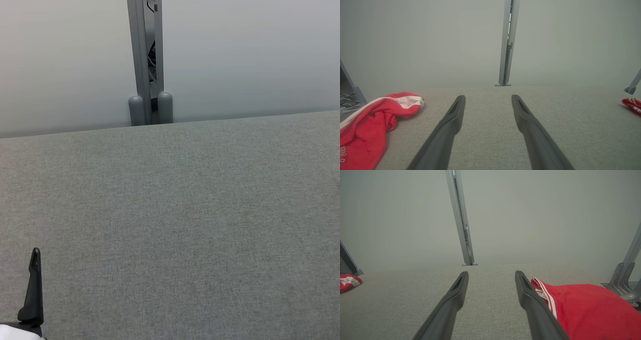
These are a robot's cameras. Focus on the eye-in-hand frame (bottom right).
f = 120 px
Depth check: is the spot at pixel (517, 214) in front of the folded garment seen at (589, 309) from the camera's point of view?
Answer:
No.
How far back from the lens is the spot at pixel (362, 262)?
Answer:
92.8 centimeters.
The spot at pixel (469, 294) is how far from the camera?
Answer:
33.4 centimeters.
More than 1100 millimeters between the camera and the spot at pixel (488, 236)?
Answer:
No.
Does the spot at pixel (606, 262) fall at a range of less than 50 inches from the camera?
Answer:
Yes.
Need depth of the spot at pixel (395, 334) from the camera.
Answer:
24.6 centimeters.
